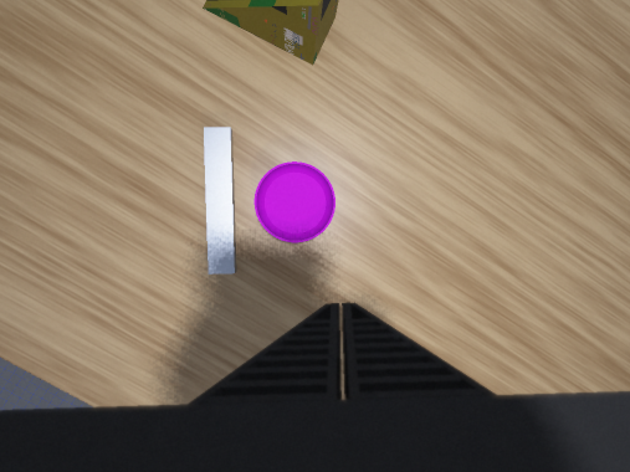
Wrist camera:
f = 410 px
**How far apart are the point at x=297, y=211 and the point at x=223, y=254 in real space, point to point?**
Roughly 7.7 cm.

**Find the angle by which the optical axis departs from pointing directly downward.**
Roughly 3 deg.

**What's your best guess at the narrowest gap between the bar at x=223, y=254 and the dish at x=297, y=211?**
Roughly 2.0 cm.

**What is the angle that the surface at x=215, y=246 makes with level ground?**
Roughly 0 deg.

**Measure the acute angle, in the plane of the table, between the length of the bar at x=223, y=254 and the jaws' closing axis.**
Roughly 90 deg.

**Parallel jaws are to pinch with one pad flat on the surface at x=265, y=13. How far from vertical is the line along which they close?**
Roughly 89 deg.

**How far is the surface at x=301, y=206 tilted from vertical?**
Roughly 90 deg.

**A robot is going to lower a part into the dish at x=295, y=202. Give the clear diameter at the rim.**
Roughly 6.8 cm.

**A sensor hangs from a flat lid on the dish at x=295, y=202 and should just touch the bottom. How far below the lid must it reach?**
Roughly 1.5 cm.

